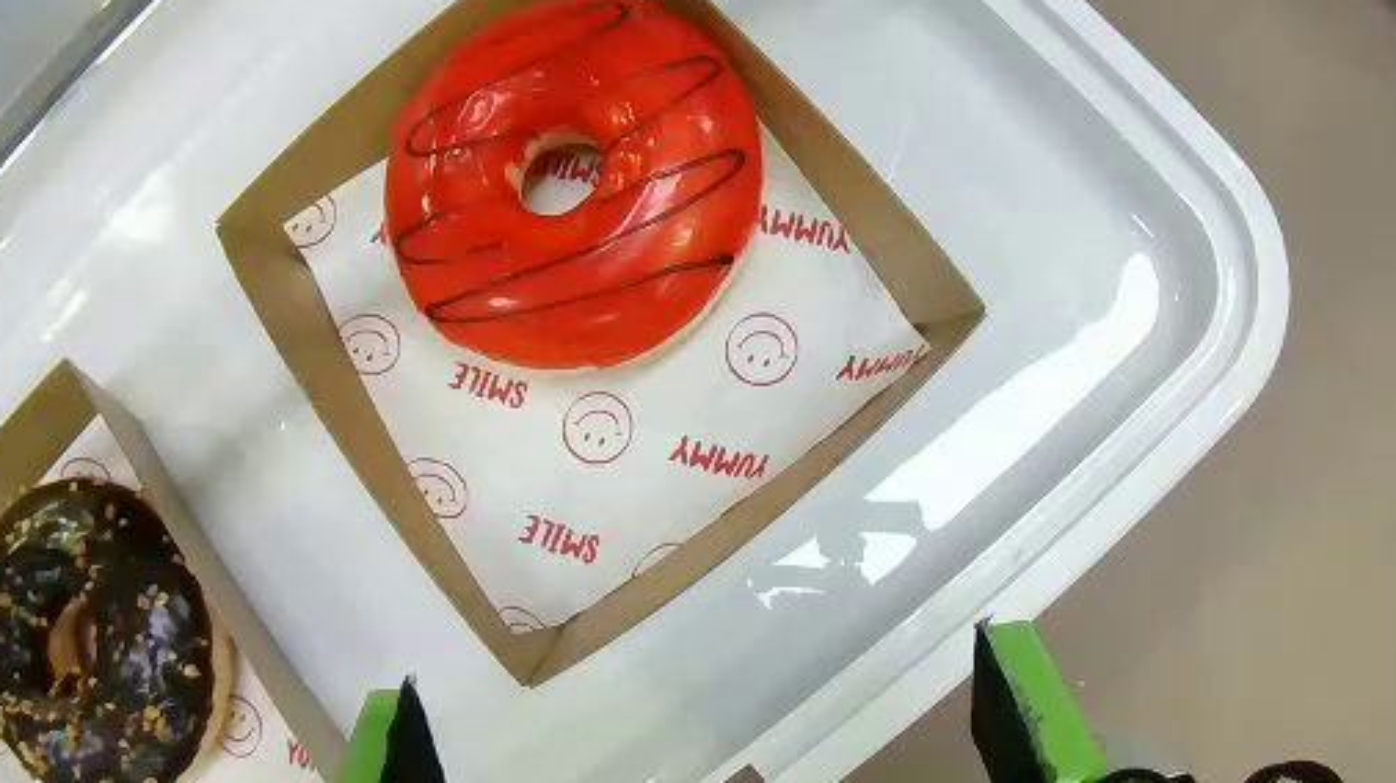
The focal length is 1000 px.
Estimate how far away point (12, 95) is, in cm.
27.6
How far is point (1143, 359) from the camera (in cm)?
22.0
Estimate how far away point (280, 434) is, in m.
0.263
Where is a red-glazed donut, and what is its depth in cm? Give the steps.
Position in the image: (589, 288)
Opposite edges: (387, 180), (760, 180)
Span in the image = 760 - 387 = 373 px
Real span: about 8.8 cm
Depth = focal length * real span / span in the image = 1000 * 8.8 / 373 = 23.6 cm
